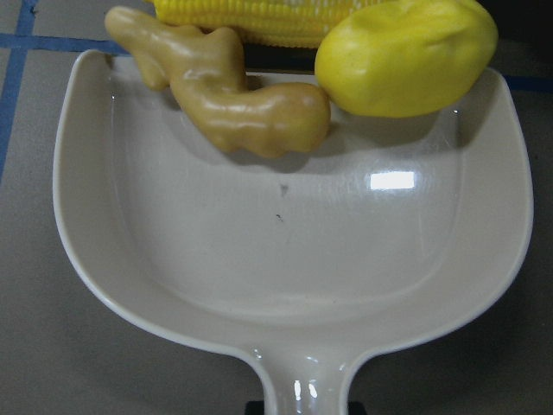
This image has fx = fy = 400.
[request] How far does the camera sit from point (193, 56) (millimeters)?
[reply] 195 mm.
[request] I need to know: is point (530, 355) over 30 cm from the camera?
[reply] No.
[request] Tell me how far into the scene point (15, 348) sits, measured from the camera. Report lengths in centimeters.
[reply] 20.9 cm.
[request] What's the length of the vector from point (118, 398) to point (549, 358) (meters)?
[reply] 0.234 m.
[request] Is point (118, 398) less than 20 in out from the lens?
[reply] Yes.
